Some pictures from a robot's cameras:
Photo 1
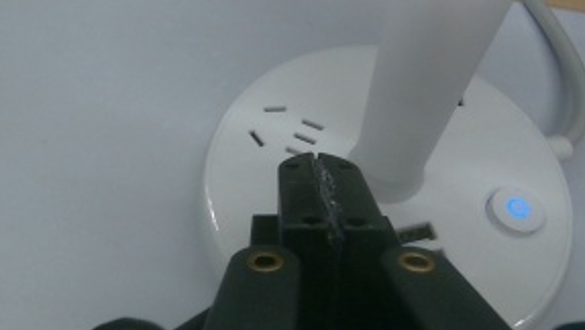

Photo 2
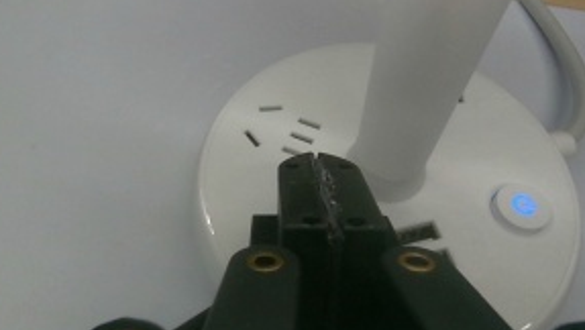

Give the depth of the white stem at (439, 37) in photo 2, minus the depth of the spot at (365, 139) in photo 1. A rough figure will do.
-25 mm
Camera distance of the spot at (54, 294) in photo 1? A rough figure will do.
148 mm
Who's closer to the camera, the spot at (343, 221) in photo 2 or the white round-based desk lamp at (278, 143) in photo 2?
The spot at (343, 221) in photo 2
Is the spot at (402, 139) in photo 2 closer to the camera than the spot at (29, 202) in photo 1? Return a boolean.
True
